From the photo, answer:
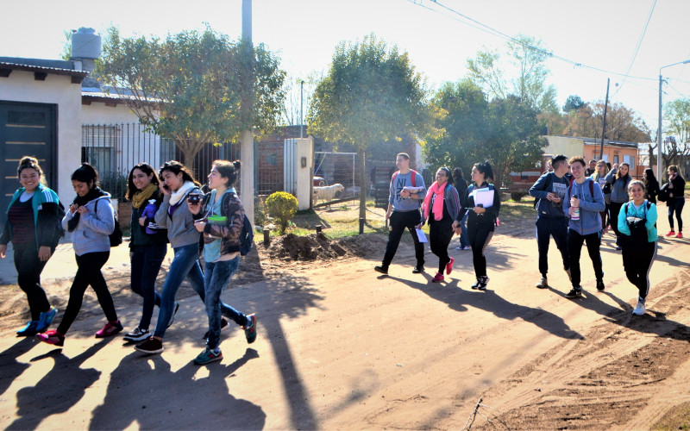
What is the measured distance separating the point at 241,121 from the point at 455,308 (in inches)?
225

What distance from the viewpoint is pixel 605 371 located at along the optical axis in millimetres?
5082

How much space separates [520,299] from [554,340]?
1811mm

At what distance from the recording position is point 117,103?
1603 cm

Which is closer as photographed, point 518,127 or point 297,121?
point 518,127

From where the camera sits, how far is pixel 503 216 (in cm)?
1922

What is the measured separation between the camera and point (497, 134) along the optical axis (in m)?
22.0

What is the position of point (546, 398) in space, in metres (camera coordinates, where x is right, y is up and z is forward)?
(1.53, -1.39, 4.48)

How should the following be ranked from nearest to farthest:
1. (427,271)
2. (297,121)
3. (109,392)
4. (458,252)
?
(109,392)
(427,271)
(458,252)
(297,121)

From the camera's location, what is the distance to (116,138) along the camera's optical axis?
16469 mm

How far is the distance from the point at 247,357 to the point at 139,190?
1.96 meters

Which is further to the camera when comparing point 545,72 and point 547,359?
point 545,72

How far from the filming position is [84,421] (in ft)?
13.4

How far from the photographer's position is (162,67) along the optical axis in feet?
34.9

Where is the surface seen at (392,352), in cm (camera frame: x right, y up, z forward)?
(44, -129, 554)

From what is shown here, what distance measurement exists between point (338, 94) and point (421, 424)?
12819 millimetres

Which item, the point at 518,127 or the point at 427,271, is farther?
the point at 518,127

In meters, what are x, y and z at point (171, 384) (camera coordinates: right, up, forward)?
(-1.39, -1.35, 4.71)

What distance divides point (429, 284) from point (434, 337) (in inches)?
102

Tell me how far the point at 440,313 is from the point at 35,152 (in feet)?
31.1

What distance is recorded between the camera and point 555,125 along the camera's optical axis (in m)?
59.4

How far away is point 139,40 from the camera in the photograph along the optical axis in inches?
412

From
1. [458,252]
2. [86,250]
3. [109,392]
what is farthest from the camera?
[458,252]
